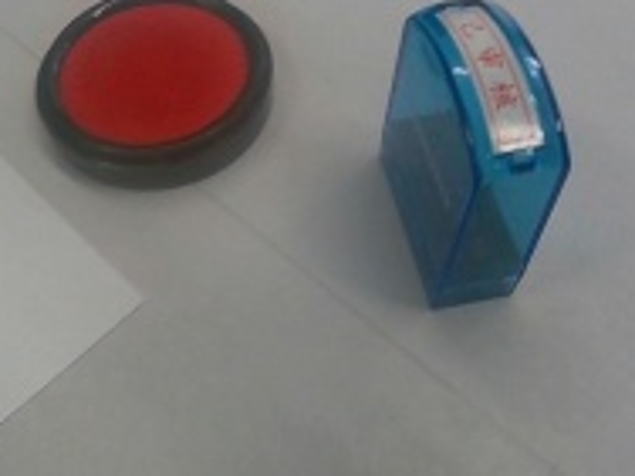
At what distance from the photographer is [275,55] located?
230 mm

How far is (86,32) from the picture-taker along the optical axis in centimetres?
21.9

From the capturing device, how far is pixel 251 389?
0.17m

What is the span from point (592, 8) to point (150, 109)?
0.461ft

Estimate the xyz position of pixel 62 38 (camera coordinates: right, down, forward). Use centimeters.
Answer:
(-7.7, -6.0, 21.7)

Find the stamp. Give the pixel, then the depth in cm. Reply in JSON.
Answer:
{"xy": [477, 153], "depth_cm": 14.3}

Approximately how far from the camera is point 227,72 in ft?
0.69

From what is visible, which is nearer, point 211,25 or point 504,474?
point 504,474

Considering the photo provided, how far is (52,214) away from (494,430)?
129 millimetres

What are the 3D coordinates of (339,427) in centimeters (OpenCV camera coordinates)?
(0.5, 4.4, 17.0)

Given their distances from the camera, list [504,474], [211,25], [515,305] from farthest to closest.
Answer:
1. [211,25]
2. [515,305]
3. [504,474]

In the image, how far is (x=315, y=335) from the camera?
182 mm

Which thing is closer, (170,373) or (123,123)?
(170,373)

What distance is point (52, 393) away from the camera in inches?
6.82

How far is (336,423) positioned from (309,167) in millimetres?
74

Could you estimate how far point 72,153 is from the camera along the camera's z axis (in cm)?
20.0

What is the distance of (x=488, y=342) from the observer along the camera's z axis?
18.2 cm

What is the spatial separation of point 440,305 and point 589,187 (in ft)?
0.18
